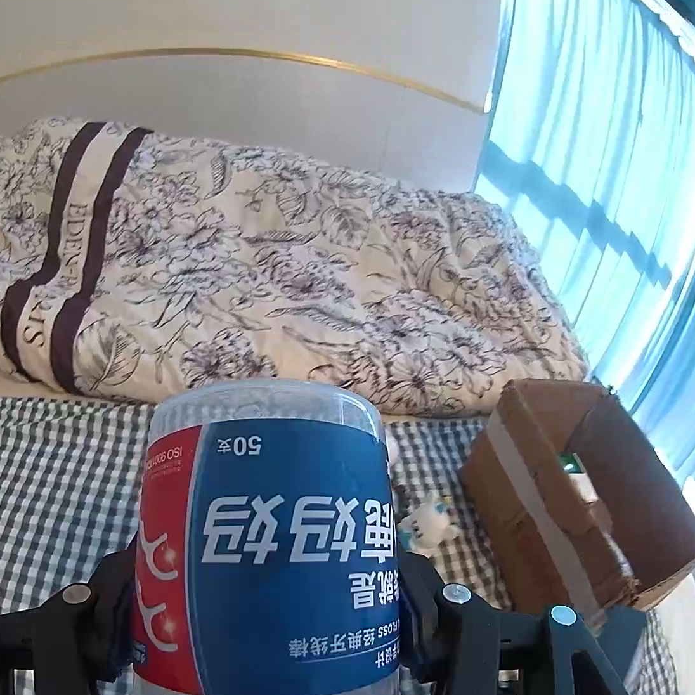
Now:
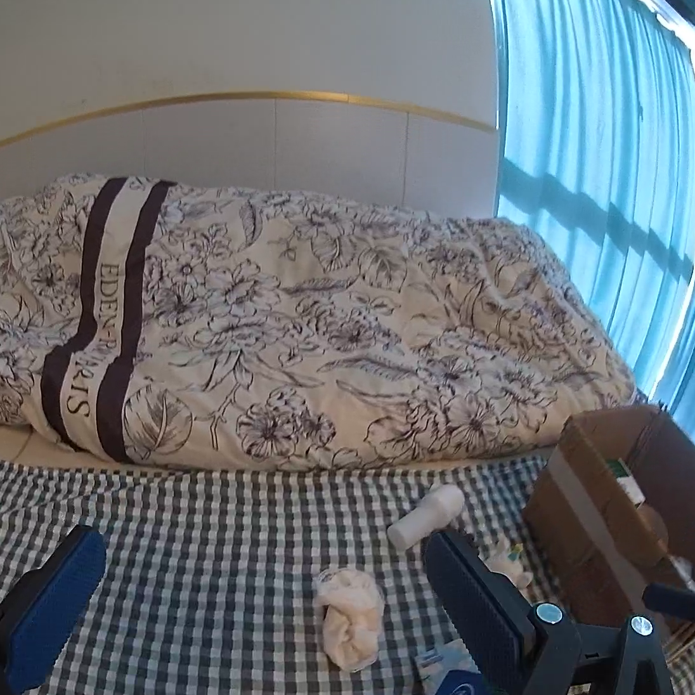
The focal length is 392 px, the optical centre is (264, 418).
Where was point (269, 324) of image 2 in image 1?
[225, 270]
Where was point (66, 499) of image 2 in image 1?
[16, 426]
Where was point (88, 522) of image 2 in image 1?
[34, 448]
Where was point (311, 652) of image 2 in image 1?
hidden
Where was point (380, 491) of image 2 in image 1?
hidden
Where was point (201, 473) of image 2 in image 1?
[144, 405]
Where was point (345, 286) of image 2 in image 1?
[305, 241]
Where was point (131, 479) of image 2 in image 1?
[78, 409]
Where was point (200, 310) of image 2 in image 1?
[160, 252]
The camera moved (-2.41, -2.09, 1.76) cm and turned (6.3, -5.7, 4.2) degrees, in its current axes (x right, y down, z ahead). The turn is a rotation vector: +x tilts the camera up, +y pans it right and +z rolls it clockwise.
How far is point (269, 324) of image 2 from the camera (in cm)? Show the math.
Match in image 1: (225, 270)
Lens distortion: too large to triangulate
Depth ≈ 60.7 cm
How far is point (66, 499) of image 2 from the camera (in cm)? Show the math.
Match in image 1: (16, 426)
Lens distortion: too large to triangulate
Depth ≈ 43.9 cm
